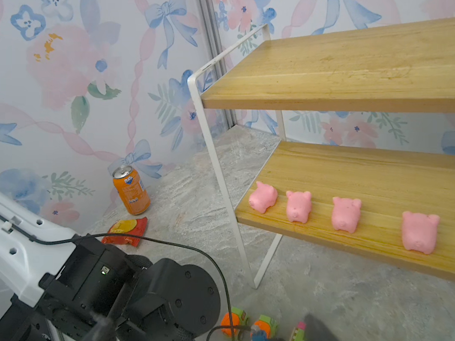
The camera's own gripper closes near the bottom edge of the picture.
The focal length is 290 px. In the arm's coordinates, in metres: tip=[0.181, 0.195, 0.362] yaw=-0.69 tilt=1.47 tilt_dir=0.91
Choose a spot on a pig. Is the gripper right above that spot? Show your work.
Pig: at (421, 225)
Going straight down, the gripper lands: below the image
Error right in the image: about 0.190 m
Error up in the image: about 0.169 m
Image right, in the arm's axes = (cos(yaw), sin(yaw)) = (cos(-0.69), sin(-0.69)) = (0.771, -0.637)
Image up, in the arm's axes = (-sin(yaw), cos(yaw)) = (0.637, 0.771)
Move = error right * image right + error up * image up = 0.190 * (0.771, -0.637) + 0.169 * (0.637, 0.771) = (0.254, 0.009) m
Target = tip + move = (0.181, 0.195) + (0.254, 0.009) = (0.435, 0.204) m
Distance to move = sqrt(0.254^2 + 0.009^2) = 0.254 m
Lined up (within 0.02 m)? 0.254 >= 0.02, so no
